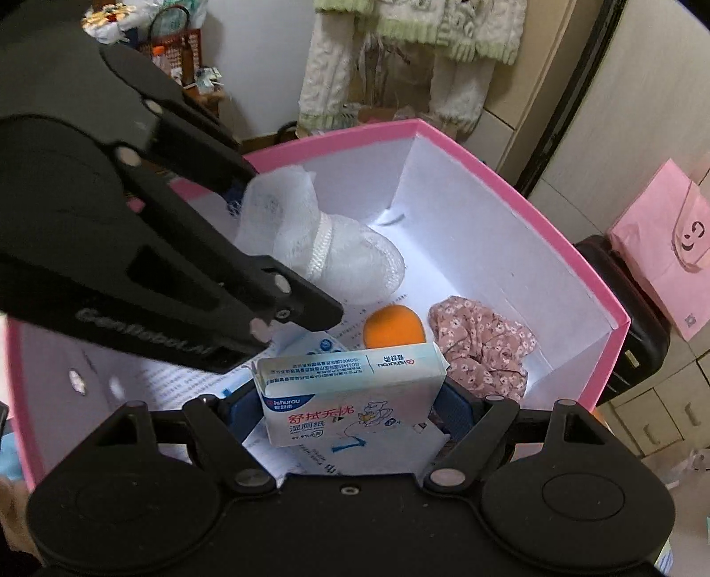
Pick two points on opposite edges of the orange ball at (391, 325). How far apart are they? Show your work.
Real size ≈ 3.9 cm
Edges: (363, 328), (421, 322)
Apparent size = sqrt((421 - 363)^2 + (328 - 322)^2) = 58 px
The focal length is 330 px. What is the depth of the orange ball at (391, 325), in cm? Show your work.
Distance from the camera = focal length * real size / apparent size = 330 * 3.9 / 58 = 22.2 cm
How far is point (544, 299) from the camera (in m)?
0.202
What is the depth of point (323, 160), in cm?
19.7
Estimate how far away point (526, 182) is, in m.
0.819
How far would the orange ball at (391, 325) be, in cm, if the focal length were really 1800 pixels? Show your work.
Distance from the camera = focal length * real size / apparent size = 1800 * 3.9 / 58 = 121.0 cm
